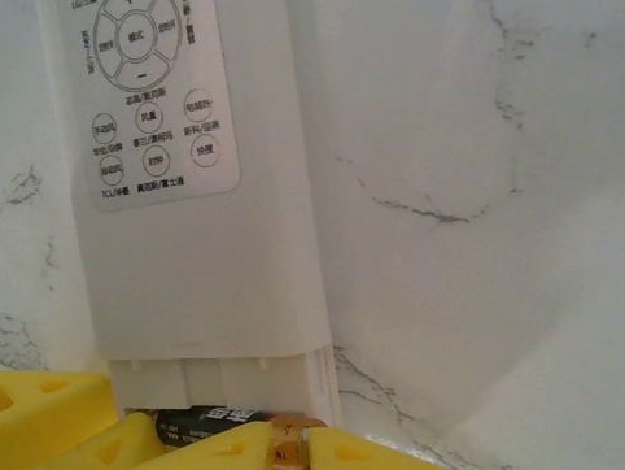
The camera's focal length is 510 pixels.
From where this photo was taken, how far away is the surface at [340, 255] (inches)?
4.3 in.
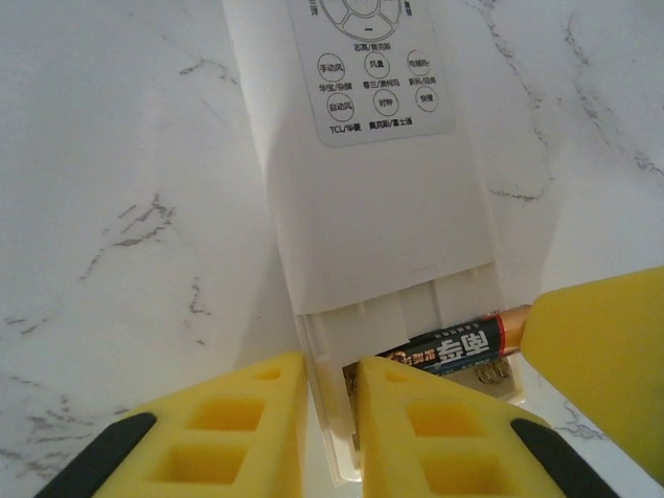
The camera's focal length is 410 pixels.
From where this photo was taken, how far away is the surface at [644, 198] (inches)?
5.9 in.
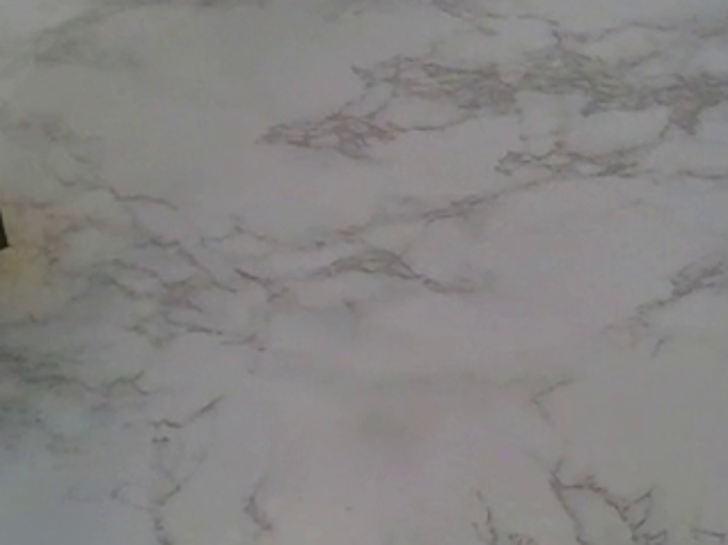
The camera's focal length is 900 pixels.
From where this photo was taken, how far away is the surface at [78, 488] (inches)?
13.0 in.
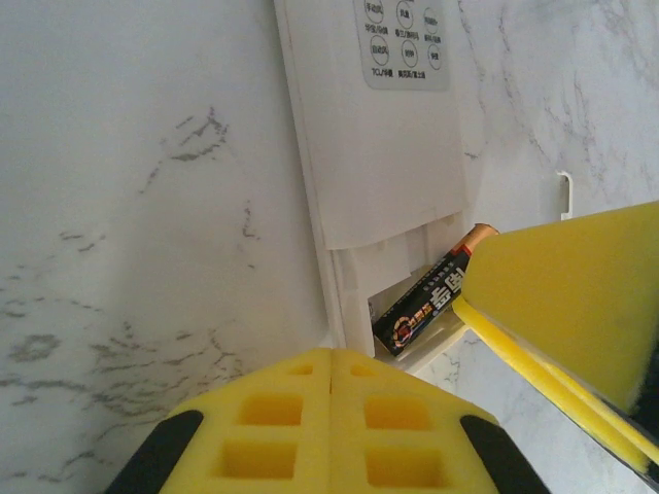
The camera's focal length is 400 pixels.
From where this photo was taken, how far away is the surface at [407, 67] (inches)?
3.7 in.
